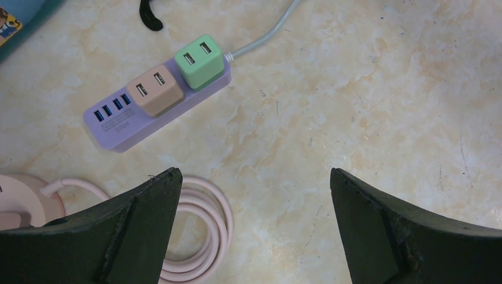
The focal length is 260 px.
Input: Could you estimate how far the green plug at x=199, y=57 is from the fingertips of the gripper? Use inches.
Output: ~5.3 inches.
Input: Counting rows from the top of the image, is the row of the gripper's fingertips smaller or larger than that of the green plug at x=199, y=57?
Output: Larger.
